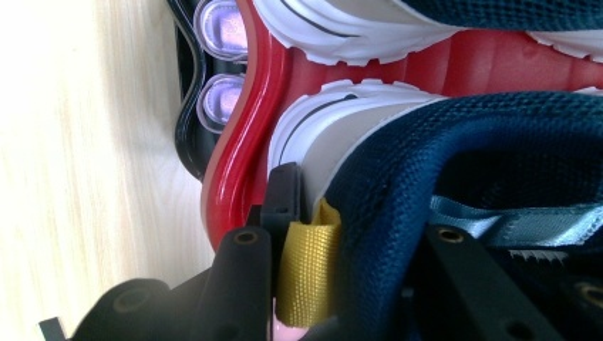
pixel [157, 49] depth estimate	39.0 centimeters
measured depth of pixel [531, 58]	14.1 centimeters
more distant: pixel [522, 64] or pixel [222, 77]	Pixel [222, 77]
